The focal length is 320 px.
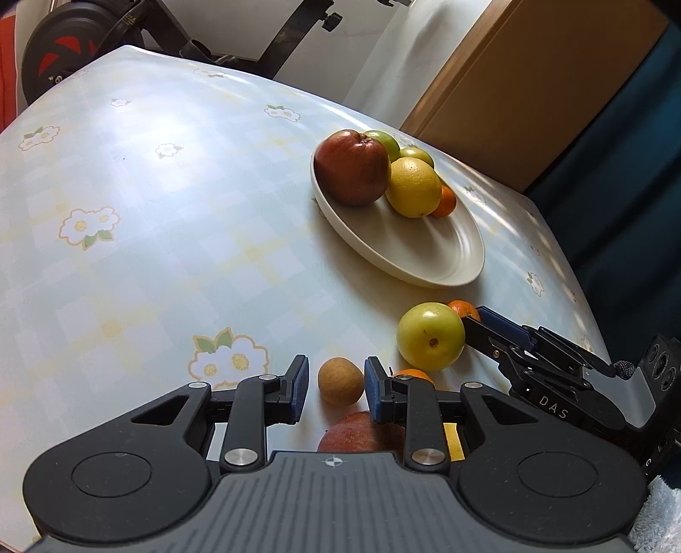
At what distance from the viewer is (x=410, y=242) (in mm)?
282

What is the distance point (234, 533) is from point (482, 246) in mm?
321

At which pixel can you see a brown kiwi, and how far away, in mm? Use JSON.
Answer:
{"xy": [341, 381], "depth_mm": 150}

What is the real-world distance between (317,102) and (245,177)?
0.225m

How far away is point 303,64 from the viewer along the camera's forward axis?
842 mm

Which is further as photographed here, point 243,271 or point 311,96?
point 311,96

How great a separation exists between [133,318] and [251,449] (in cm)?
12.6

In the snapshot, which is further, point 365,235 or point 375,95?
point 375,95

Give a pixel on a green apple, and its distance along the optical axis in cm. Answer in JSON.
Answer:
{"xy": [430, 336], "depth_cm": 18.9}

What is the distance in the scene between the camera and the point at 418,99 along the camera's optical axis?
0.517 metres

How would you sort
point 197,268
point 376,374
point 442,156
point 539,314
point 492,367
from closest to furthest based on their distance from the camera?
point 376,374
point 197,268
point 492,367
point 539,314
point 442,156

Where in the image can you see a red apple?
(362,434)

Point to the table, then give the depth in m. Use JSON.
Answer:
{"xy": [170, 212], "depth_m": 0.194}

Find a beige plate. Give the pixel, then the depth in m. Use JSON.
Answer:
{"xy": [434, 259], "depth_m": 0.286}

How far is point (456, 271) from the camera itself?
0.285 meters

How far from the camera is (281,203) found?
0.243 metres

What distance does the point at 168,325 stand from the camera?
15.5 cm

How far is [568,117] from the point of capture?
42.5 centimetres

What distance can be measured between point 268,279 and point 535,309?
0.324 metres

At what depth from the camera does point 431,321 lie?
0.190 m

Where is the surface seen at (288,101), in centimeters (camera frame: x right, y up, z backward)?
(-5.9, 23.6, -35.5)

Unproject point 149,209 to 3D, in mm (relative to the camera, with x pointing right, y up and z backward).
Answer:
(-127, 52, -187)
